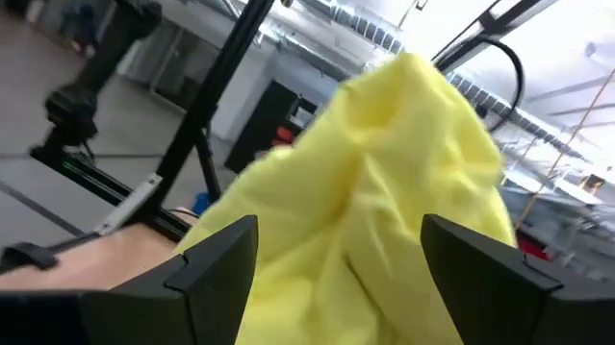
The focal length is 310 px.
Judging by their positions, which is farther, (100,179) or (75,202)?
(75,202)

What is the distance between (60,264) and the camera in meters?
0.438

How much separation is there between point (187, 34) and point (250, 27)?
5.225 m

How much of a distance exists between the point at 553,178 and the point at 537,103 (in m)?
1.114

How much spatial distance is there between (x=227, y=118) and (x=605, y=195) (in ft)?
17.767

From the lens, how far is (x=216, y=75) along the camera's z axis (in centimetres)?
60.1

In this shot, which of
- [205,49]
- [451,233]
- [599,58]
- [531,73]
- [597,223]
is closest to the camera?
[451,233]

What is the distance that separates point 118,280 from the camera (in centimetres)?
47.2

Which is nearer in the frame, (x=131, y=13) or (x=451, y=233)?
(x=451, y=233)

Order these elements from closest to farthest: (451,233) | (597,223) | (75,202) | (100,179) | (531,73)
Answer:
(451,233) < (100,179) < (75,202) < (531,73) < (597,223)

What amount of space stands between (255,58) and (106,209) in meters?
3.462

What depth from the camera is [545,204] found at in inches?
175.04

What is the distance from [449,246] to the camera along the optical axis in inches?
3.43

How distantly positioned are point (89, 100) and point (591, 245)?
5579mm

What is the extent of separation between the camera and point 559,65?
3.139m

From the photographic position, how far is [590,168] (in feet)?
12.677

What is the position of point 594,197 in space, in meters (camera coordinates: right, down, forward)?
(3.759, 0.328, 3.982)

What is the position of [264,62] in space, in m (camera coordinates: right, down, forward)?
(-0.690, -1.752, 4.930)

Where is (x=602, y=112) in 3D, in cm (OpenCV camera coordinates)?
(325.6, -65.7, 335.0)

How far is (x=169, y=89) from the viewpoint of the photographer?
517.3 cm

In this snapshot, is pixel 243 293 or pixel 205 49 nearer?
pixel 243 293

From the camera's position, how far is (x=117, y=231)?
1.938ft

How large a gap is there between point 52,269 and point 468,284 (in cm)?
53.5
